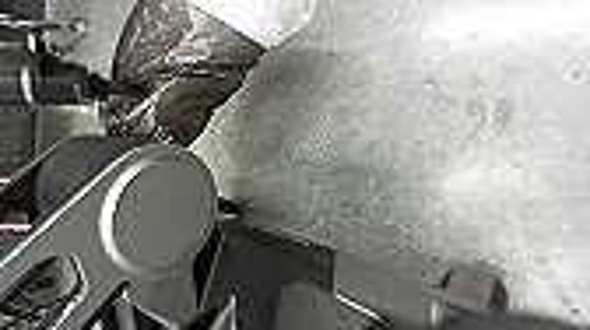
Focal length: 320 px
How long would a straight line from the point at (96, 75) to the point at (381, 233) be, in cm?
About 58 centimetres
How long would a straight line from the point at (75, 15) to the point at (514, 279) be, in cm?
About 218 centimetres
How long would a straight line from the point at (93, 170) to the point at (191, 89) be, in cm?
About 24 centimetres
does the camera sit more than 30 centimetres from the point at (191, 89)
Yes
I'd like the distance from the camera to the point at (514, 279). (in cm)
About 48 centimetres
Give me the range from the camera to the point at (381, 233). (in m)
About 0.61 metres
